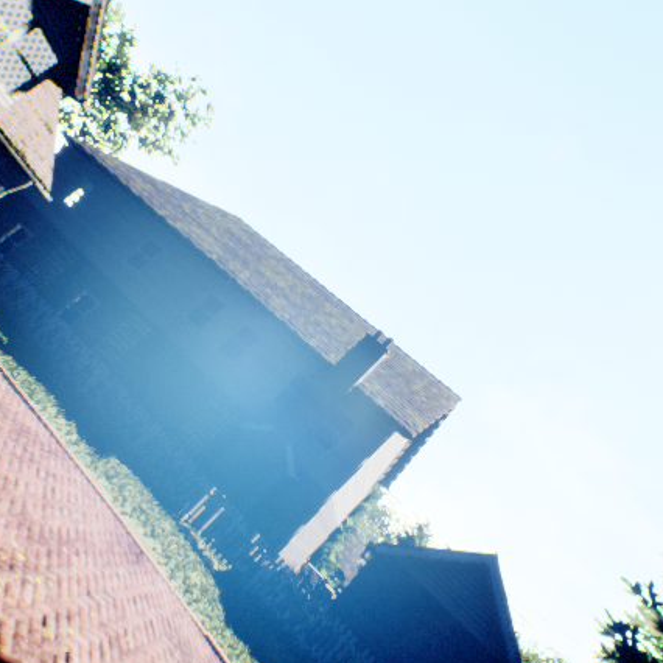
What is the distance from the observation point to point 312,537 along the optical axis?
65.9 feet

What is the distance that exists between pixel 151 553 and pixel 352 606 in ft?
26.6

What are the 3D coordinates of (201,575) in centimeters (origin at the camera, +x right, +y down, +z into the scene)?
(-304, 568, 1092)

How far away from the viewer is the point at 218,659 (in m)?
8.09

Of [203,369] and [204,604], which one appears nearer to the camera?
[204,604]

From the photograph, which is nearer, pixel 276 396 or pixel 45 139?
pixel 45 139

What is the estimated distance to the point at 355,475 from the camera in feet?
56.9

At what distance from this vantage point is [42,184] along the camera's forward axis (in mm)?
12902

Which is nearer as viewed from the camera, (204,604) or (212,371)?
(204,604)

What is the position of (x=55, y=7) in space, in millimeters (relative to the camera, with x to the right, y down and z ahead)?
(-5985, -6911, 11345)

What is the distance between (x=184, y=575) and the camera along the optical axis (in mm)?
9887

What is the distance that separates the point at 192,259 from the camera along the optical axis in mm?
20983

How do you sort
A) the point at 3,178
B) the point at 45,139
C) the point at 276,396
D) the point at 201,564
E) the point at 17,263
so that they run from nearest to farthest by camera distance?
the point at 201,564 → the point at 3,178 → the point at 45,139 → the point at 276,396 → the point at 17,263

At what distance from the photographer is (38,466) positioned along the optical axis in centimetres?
782

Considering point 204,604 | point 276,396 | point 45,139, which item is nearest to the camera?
point 204,604

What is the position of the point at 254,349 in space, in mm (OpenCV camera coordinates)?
(-2990, 760, 18998)

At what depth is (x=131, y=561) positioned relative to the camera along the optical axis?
8049 mm

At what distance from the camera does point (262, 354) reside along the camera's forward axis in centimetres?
1890

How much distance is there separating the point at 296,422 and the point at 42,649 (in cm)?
1279

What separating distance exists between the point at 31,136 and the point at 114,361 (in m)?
8.73

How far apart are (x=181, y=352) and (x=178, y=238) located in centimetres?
528

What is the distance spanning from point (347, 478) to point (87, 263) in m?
14.1

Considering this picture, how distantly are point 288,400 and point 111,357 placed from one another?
7142 millimetres
